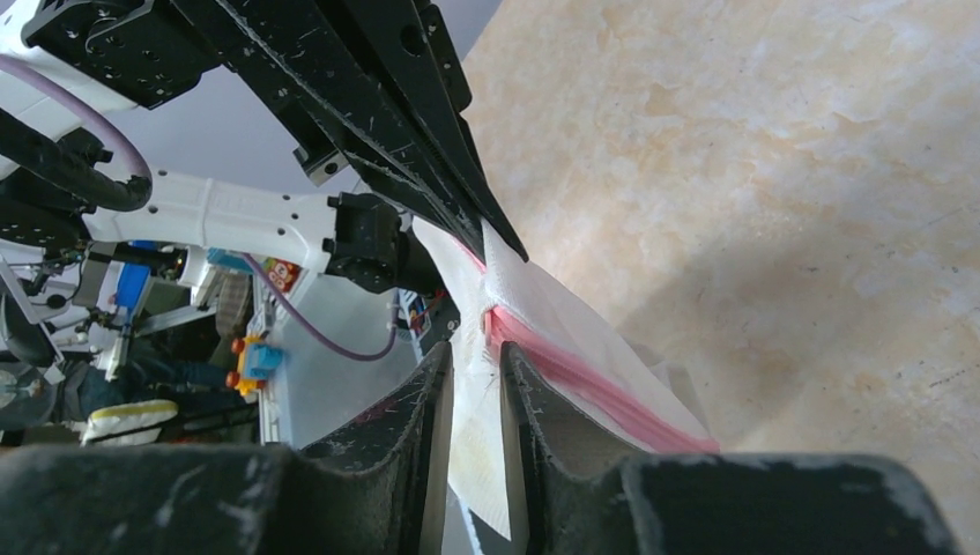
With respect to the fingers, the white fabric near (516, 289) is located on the right.
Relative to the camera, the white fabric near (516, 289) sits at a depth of 17.1 cm.
